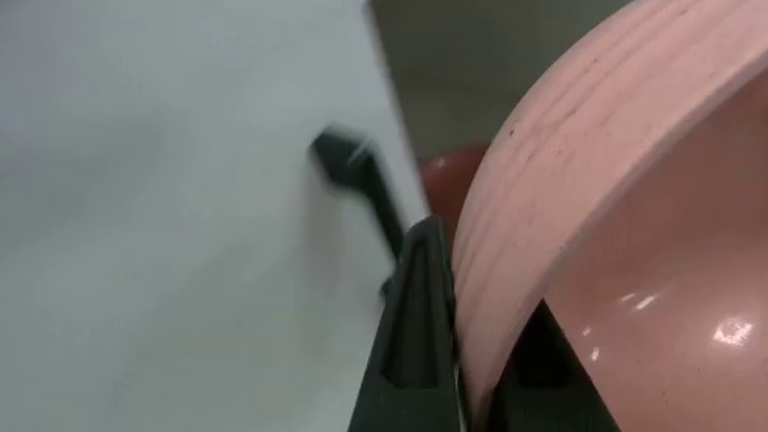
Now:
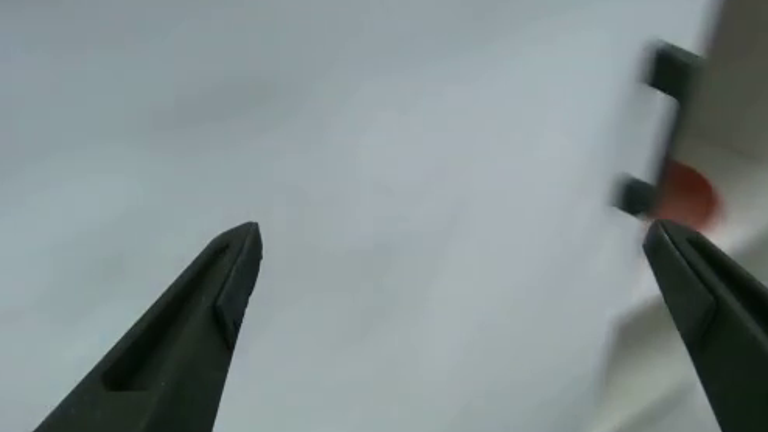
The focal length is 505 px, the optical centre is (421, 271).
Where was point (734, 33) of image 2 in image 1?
[496, 12]
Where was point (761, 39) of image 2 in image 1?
[523, 12]
